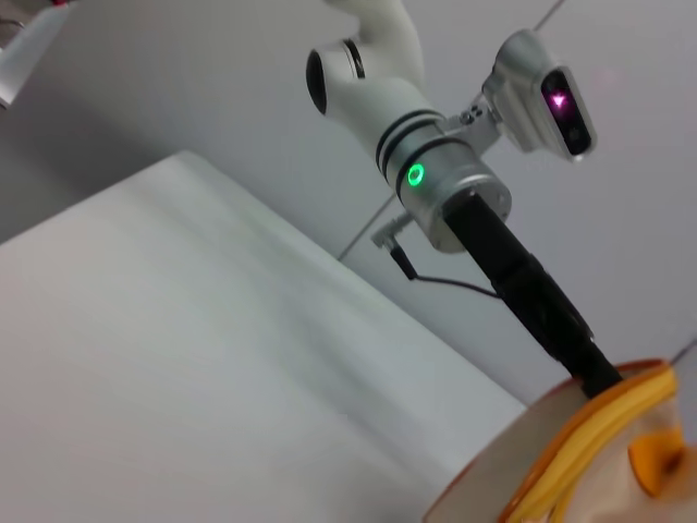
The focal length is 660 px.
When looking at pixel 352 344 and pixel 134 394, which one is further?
pixel 352 344

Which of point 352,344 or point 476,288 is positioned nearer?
point 352,344

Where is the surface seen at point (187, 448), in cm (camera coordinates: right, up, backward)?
(-11.2, -12.3, -44.1)

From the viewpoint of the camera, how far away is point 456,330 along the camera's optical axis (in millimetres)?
904

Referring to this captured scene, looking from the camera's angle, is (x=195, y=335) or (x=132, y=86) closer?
(x=195, y=335)

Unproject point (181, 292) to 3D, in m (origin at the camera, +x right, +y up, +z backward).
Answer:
(-0.153, -0.026, -0.580)

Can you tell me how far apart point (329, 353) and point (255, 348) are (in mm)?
98

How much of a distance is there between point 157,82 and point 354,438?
502 mm

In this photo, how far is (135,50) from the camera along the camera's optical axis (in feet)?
2.60

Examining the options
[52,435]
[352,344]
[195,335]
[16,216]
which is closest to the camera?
[52,435]

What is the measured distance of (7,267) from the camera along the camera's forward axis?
1.540 feet

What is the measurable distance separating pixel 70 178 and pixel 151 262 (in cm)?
33.4

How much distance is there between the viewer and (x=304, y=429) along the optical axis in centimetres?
52.7

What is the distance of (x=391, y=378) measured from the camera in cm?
70.0

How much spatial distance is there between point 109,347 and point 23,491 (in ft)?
0.46

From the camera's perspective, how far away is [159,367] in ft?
1.60

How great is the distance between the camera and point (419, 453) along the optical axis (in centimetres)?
60.7

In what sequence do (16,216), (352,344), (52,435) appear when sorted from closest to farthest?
(52,435) < (352,344) < (16,216)

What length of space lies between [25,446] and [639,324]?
77.8 cm

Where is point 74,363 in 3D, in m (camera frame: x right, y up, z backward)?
(-0.185, -0.066, -0.438)

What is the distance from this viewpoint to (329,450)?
524 mm

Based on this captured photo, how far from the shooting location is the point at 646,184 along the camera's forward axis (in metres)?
0.83

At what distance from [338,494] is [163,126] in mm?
527
